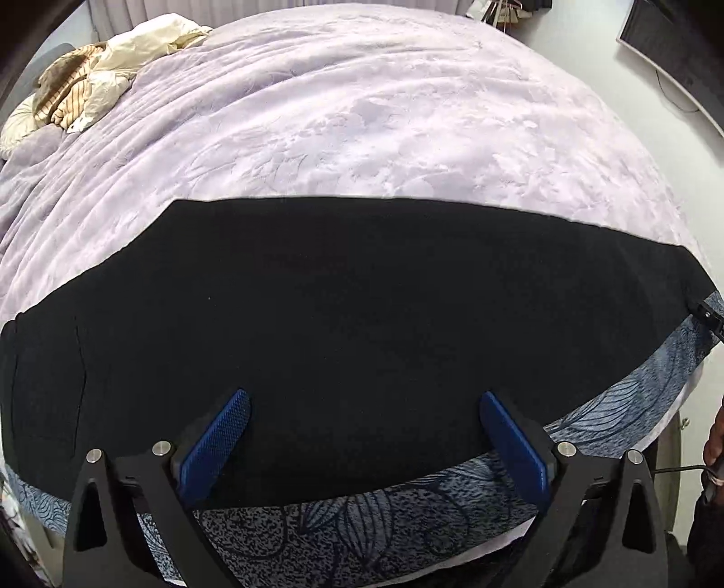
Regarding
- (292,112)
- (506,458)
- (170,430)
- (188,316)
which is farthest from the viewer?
(292,112)

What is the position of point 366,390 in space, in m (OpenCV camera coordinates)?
(0.002, 0.034, 0.114)

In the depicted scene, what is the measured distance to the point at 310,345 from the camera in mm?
122

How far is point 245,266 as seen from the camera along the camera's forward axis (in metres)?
0.136

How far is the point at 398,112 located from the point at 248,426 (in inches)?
11.14

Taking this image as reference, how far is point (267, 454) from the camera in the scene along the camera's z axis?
0.101m

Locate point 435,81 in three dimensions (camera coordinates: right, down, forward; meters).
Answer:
(0.092, -0.284, 0.253)

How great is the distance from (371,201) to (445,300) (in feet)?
0.246

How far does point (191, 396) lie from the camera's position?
11.0 cm

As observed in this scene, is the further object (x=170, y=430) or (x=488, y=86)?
(x=488, y=86)

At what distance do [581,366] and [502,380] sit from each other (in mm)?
54

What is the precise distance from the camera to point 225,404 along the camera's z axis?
0.306 ft

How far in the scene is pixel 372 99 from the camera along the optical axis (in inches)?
8.92

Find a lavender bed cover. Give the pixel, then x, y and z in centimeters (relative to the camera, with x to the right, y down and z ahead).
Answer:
[362,113], at (0.0, -18.6, 21.8)

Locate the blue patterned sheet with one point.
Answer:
[362, 519]

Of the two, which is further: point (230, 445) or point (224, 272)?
point (224, 272)

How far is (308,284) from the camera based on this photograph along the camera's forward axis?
0.435ft

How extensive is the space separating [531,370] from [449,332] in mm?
46

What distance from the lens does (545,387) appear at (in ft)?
0.361
